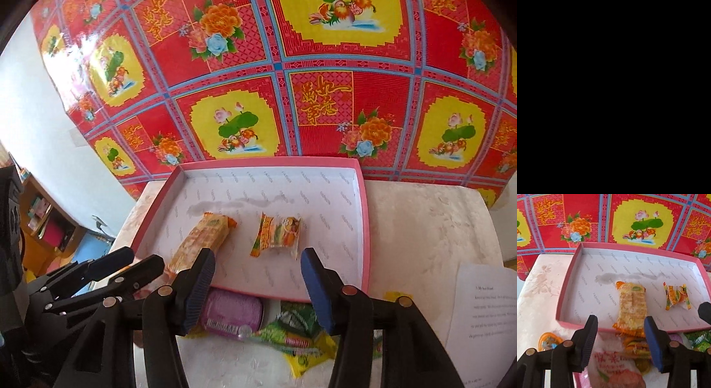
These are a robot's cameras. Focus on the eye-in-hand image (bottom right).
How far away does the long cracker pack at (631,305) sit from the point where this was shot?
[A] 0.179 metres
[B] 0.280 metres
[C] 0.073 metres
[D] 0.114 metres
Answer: A
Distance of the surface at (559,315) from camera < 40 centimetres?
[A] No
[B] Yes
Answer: B
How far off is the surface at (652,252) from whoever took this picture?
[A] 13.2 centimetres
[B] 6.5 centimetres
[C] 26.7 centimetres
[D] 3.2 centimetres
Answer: C
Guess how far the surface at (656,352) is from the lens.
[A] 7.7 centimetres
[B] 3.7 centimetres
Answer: A
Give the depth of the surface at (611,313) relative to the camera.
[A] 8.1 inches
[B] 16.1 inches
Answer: A
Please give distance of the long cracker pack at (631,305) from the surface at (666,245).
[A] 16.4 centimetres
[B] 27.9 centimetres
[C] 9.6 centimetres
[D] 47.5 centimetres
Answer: A
